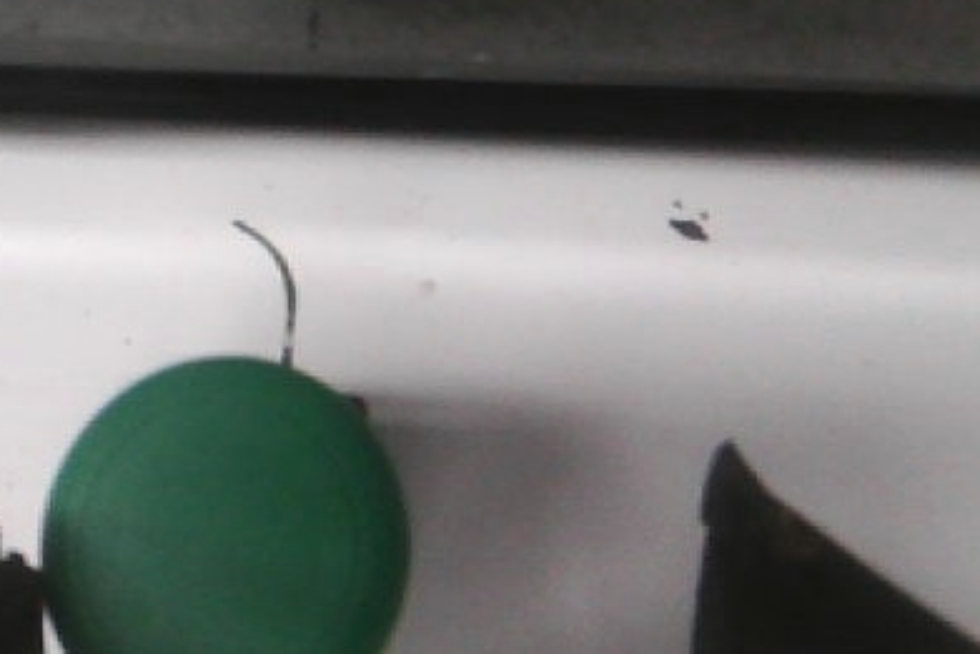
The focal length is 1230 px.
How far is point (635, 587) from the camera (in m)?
0.197
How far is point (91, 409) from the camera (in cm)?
20.6
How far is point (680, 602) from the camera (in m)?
0.197
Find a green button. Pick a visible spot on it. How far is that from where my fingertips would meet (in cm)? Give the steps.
Where the fingertips would meet: pixel (367, 595), depth ≈ 11.7 cm
Green button: pixel (224, 524), depth ≈ 12.8 cm
Ahead = object depth - fingertip depth = 12.8 - 11.7 = 1.1 cm
Right of the fingertips ≈ -1.5 cm
Down from the fingertips ≈ -0.4 cm
Straight-line distance = sqrt(ahead^2 + right^2 + down^2) = sqrt(1.1^2 + (-1.5)^2 + (-0.4)^2) = 1.9 cm
